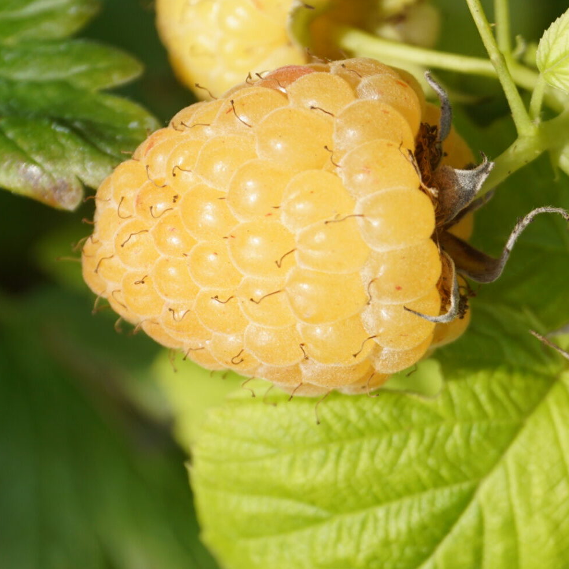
Along the camera's viewing axis, the cluster of raspberries is 9.3 cm out.
The ripe yellow raspberry fruit near (287, 229) is approximately 1.8 cm in width.
Along the camera's viewing axis, the green raspberry leaf near (417, 514) is 11.2 cm out.
Looking through the camera, the ripe yellow raspberry fruit near (287, 229) is about 9.4 cm away.
